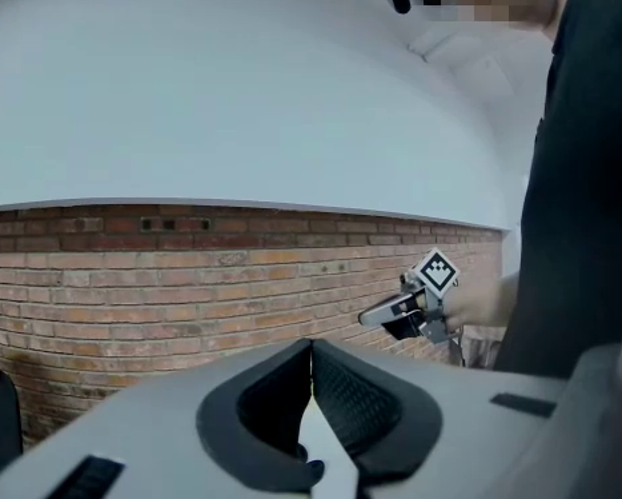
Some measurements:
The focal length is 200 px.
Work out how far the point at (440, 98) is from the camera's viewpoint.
45.8 in.
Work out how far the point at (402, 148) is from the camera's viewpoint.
34.7 in.
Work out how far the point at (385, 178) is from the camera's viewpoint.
31.8 in.
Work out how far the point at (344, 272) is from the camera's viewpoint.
34.1 in.
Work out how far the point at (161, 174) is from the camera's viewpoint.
17.5 in.
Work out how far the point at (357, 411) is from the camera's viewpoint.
2.8 in.
